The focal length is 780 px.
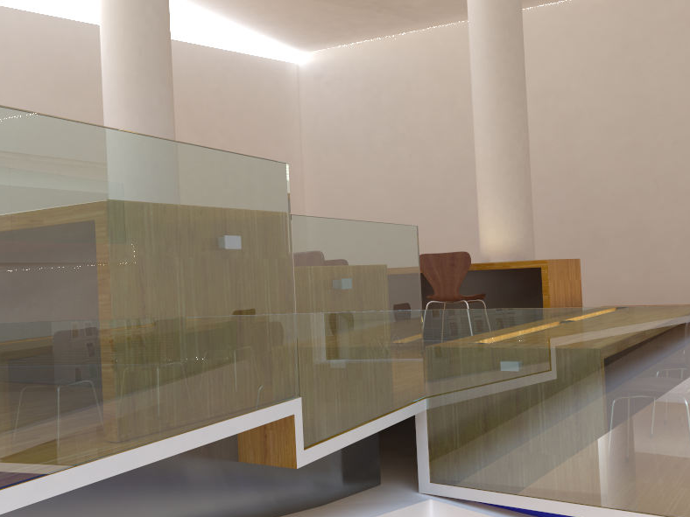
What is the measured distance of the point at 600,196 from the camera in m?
7.45

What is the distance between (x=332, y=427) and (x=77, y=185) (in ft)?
4.47

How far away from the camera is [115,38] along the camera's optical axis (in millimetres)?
4578

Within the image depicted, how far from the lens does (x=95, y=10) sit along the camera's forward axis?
6.82 meters

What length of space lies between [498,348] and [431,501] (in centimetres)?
75

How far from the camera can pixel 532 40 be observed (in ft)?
25.5

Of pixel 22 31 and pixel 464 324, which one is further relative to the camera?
pixel 22 31

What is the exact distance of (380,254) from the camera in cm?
314

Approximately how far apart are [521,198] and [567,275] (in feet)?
2.91

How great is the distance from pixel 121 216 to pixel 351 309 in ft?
4.01

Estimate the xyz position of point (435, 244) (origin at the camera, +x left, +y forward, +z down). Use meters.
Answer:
(-0.97, 8.34, -0.15)

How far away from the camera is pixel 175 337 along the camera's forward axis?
199 centimetres

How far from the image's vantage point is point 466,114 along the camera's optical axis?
8.15 metres

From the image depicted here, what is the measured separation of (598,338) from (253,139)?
237 inches

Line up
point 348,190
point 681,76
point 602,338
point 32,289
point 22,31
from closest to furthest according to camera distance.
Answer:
point 32,289, point 602,338, point 22,31, point 681,76, point 348,190

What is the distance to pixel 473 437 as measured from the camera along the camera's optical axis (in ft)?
10.9

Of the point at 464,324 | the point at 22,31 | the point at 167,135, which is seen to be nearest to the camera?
the point at 464,324

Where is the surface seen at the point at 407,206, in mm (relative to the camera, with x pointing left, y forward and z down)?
(-681, 8516, -563)

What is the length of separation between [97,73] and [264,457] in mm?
5046

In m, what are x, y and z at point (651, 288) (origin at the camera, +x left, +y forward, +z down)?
(-2.80, 7.21, 0.27)

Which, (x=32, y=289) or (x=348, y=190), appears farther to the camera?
(x=348, y=190)

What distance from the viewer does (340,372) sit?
110 inches
